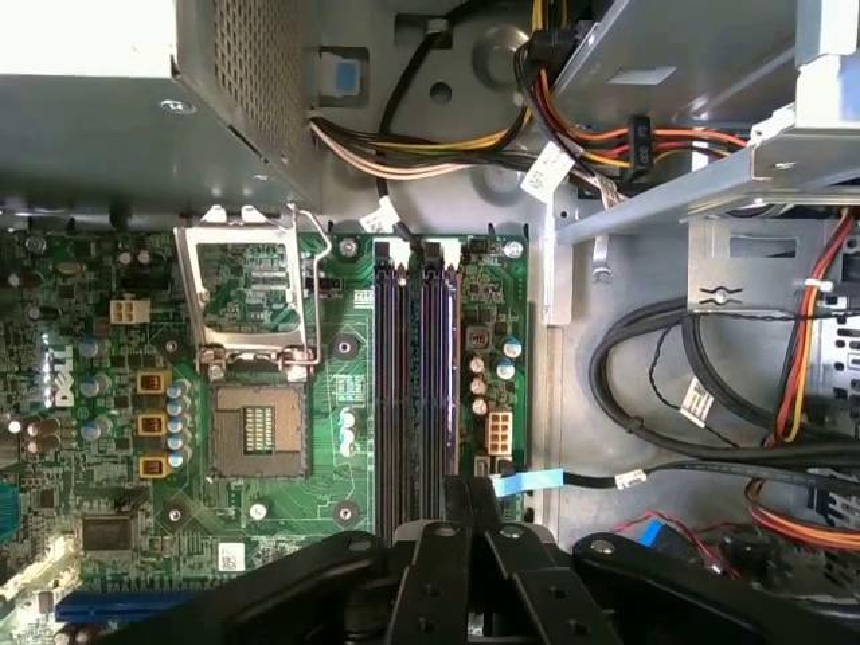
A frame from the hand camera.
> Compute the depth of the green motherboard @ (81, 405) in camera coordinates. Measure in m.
0.228 m
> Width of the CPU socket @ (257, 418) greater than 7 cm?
Nope
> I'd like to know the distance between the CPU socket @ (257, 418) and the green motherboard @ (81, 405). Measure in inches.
3.0 in
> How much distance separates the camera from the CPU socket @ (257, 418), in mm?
231 mm
